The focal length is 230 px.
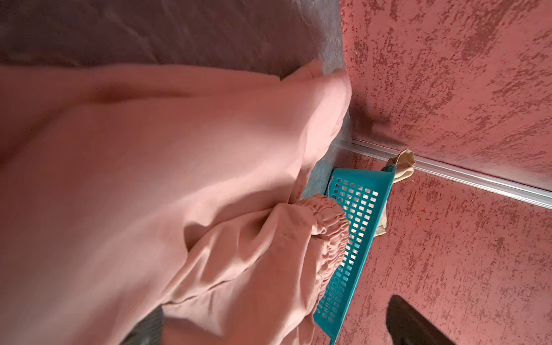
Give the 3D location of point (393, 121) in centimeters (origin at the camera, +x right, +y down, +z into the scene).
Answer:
(24.9, -10.1, 48.8)

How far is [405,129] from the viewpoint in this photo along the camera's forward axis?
1.659 ft

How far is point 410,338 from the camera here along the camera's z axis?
0.076 meters

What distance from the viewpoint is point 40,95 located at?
0.047 metres

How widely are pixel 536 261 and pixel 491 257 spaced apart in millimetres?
91

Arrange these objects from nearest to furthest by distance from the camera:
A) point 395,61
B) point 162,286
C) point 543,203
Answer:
1. point 162,286
2. point 395,61
3. point 543,203

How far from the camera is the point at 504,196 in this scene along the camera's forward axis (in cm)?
62.4

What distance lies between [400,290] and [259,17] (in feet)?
2.604

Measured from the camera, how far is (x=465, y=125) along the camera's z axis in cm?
38.7

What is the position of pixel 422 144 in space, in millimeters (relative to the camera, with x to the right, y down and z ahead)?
(361, -63, 565)

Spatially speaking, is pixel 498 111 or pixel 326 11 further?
pixel 498 111

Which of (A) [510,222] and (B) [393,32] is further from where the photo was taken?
(A) [510,222]

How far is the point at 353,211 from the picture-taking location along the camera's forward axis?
42.4cm

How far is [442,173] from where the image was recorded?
666 millimetres

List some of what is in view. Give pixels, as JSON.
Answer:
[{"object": "pink cloth", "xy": [164, 189]}, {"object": "teal perforated basket", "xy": [352, 245]}]

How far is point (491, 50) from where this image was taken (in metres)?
0.230

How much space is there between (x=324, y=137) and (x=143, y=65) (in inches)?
4.97
